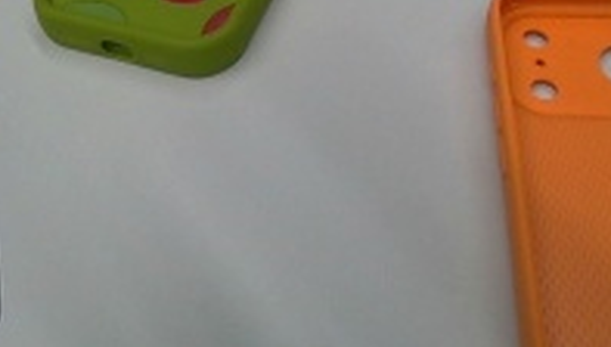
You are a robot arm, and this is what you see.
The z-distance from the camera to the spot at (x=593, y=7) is 8.5 in.
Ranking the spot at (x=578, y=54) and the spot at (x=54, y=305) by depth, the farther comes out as the spot at (x=578, y=54).
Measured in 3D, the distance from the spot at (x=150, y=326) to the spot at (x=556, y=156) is 4.6 in.
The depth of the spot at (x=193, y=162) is 7.6 in.
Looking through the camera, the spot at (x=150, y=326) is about 6.6 in away.
